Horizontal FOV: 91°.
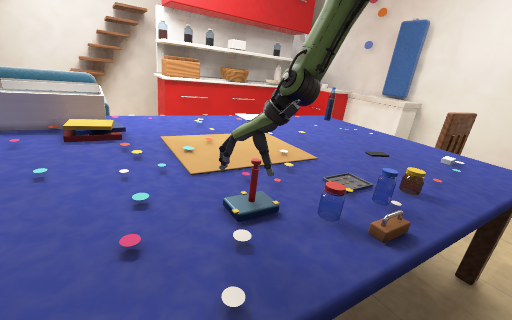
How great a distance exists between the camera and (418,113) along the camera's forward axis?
3524 millimetres

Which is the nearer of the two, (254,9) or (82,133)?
(82,133)

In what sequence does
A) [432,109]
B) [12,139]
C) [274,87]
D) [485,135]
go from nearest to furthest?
[12,139] → [485,135] → [432,109] → [274,87]

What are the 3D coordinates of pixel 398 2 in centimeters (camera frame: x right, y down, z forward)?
(204.5, -226.0, 361.1)

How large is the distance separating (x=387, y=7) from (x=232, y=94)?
265.0cm

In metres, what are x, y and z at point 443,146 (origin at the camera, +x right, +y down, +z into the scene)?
(1.449, -0.104, 1.945)

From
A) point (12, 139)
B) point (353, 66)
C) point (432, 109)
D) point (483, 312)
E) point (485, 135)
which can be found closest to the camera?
point (12, 139)

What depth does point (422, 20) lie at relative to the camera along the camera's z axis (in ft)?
10.638

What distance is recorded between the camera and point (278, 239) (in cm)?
62.1

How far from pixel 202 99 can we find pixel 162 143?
7.970 feet

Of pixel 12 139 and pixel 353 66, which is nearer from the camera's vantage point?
pixel 12 139

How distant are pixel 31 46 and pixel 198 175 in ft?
14.698

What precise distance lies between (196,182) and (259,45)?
3769 millimetres

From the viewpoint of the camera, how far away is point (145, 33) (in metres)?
4.364

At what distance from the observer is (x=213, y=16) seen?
138.11 inches

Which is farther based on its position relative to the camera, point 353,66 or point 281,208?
point 353,66

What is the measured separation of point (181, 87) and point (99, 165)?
2.608m

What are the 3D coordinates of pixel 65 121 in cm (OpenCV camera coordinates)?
(-92.3, -18.7, 122.0)

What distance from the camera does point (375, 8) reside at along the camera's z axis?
3902mm

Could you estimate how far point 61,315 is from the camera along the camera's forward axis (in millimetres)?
388

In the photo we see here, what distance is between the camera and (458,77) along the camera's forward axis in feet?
10.185

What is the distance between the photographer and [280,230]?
65.7cm

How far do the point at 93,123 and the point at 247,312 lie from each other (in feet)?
3.619
